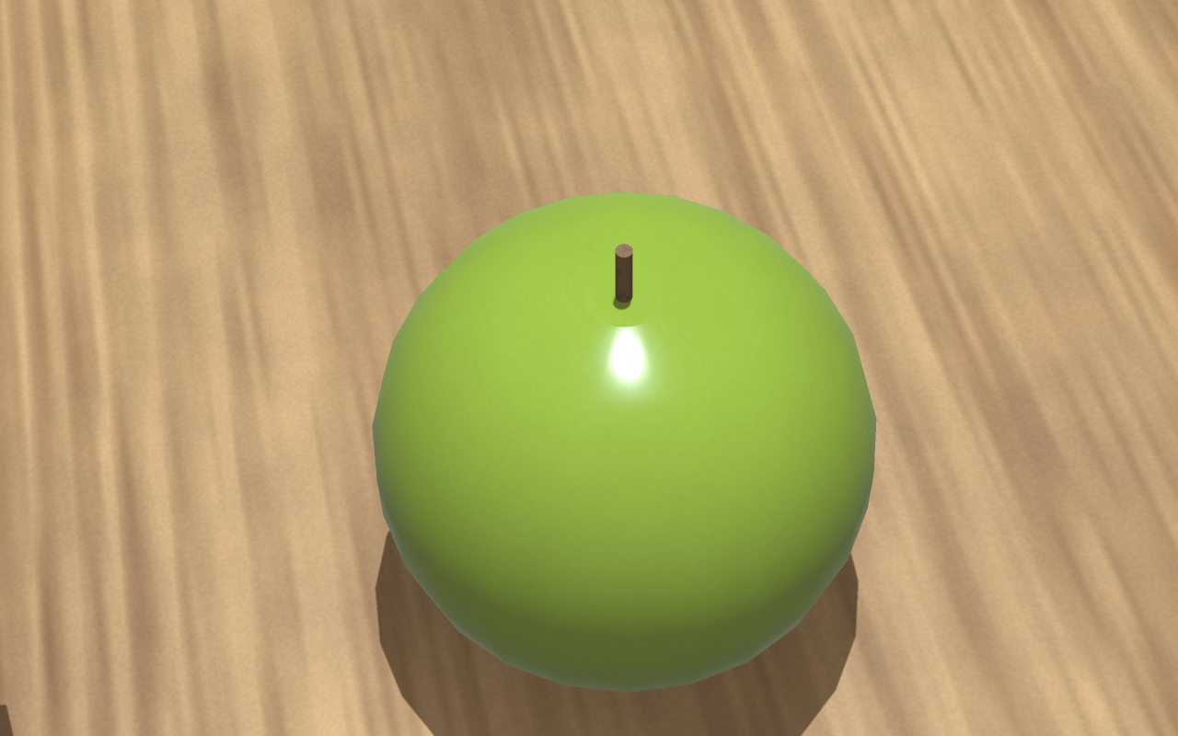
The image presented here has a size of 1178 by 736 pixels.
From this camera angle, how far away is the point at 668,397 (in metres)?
0.285

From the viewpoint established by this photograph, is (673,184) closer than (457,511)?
No

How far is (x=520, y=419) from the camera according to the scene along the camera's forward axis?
0.287 metres

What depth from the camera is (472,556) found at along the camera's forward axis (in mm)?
294

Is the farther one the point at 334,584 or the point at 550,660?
the point at 334,584

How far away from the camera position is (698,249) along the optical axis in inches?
11.84

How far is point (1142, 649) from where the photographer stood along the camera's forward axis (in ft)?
1.115

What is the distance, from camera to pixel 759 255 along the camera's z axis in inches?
12.03

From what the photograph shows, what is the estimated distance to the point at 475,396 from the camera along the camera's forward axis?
29.1 centimetres

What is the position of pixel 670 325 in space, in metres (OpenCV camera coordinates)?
(0.012, -0.006, 0.290)

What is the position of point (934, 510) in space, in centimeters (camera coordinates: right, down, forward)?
(6.1, 2.5, 35.7)

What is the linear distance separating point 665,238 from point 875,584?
82 mm

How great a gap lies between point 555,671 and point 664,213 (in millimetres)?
71

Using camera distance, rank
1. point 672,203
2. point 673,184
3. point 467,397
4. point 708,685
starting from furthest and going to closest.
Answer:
point 673,184, point 708,685, point 672,203, point 467,397

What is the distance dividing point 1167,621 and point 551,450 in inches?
4.83

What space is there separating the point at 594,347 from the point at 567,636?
0.140ft

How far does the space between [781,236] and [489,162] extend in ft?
0.201

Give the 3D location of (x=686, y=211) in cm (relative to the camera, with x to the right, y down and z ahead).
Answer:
(1.5, -2.4, 31.1)

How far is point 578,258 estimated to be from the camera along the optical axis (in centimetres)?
29.9

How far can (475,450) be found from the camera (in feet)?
0.951

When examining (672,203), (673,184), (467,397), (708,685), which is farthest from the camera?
(673,184)

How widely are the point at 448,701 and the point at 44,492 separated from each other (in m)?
0.085
